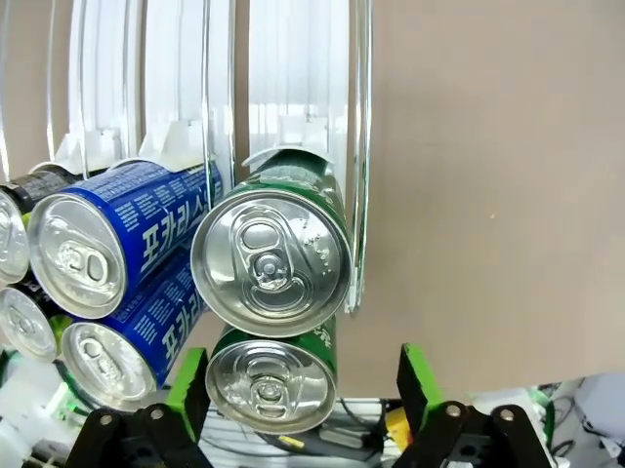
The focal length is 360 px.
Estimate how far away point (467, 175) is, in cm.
23.8
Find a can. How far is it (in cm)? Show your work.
Pixel: (271, 258)
Edges: (232, 192), (334, 311)
Size in the image = √((334 - 232)² + (311 - 192)²) = 157 px
Real size ≈ 5.0 cm
Depth = focal length × real size / size in the image = 360 × 5.0 / 157 = 11.5 cm
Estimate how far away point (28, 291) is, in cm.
14.6
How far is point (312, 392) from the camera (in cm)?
13.0
